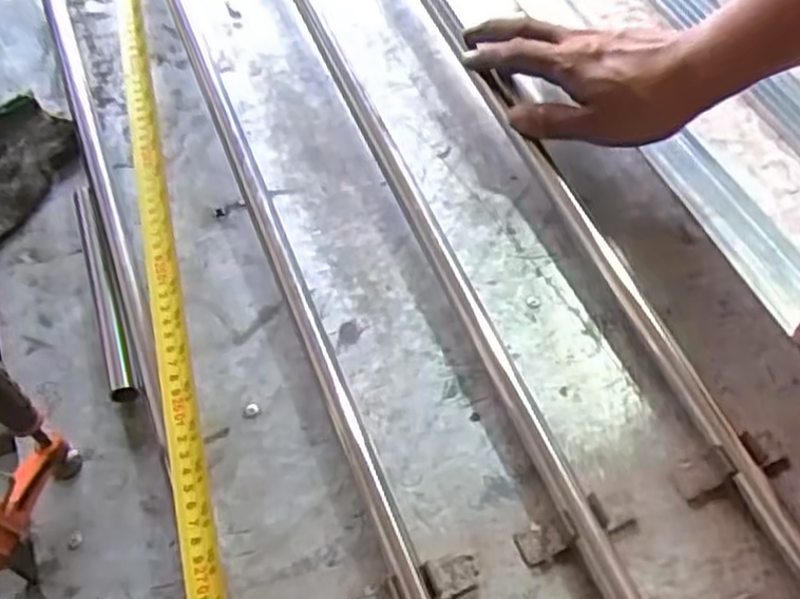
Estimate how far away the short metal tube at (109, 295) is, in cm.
55.2
